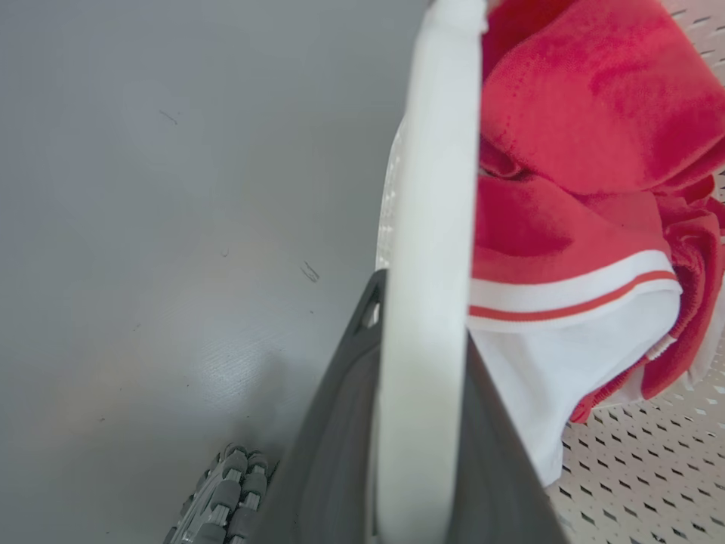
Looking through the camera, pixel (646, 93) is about 12.1cm away.
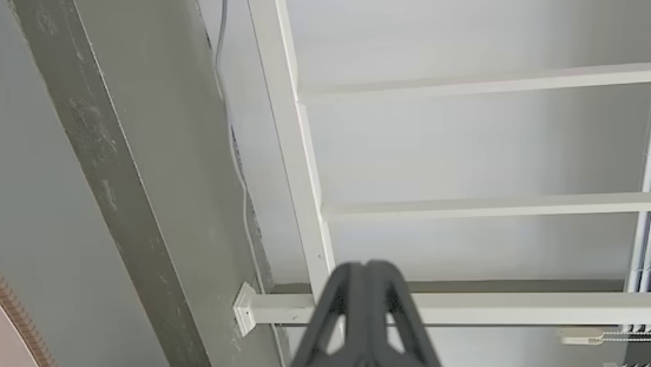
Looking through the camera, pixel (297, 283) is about 121.7cm away.
